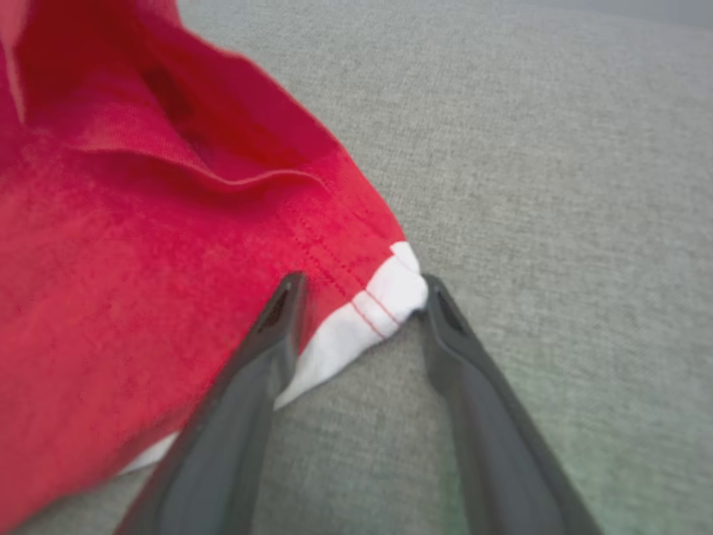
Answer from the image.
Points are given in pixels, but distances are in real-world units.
| pixel (665, 159) to pixel (533, 319) straight line | 8.2 cm |
| depth at pixel (665, 159) | 11.7 cm |
| more distant of pixel (533, 319) / pixel (82, 176) | Pixel (82, 176) |
| sensor-to-pixel (333, 414) distance | 8.4 cm |
| pixel (8, 406) ↔ pixel (646, 46) distance | 26.7 cm |
| measured distance pixel (333, 414) to pixel (82, 176) | 11.1 cm |
| viewer distance to pixel (8, 406) | 8.6 cm |
| pixel (646, 46) behind pixel (512, 278) (depth) | 6.0 cm |
